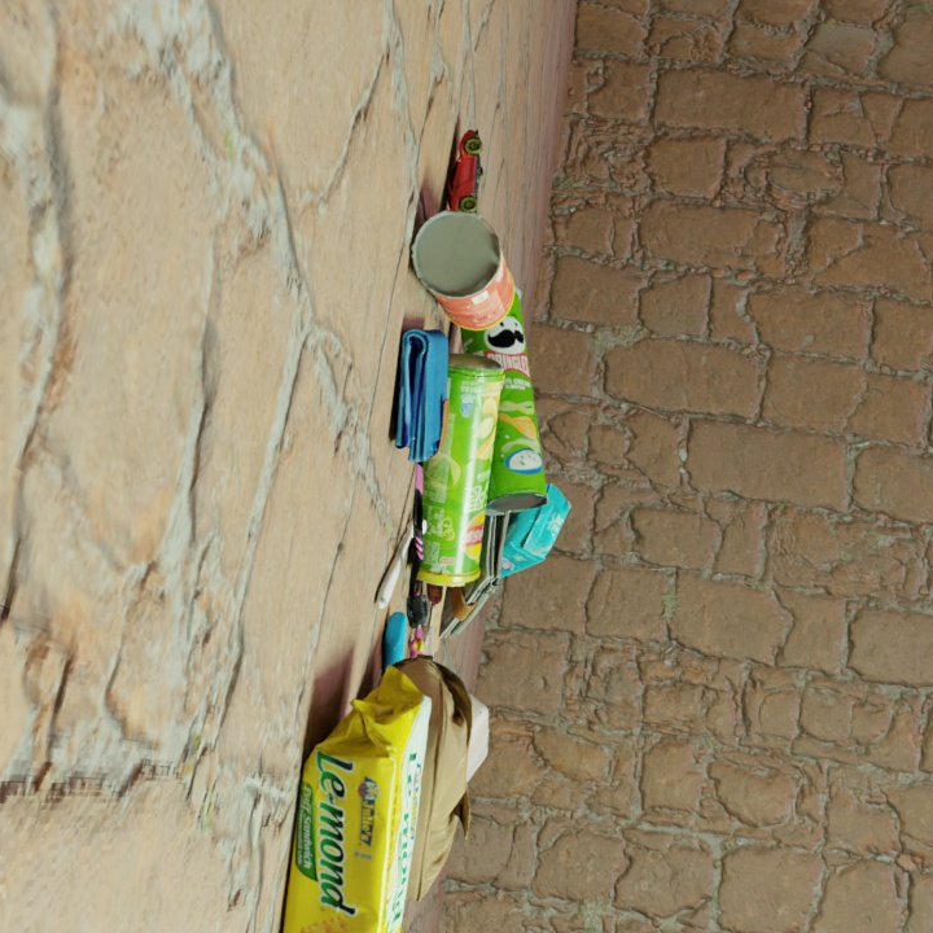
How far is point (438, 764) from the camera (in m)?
0.961
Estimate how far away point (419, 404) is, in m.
0.959
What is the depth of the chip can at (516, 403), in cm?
123.4
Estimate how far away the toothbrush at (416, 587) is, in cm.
106.6
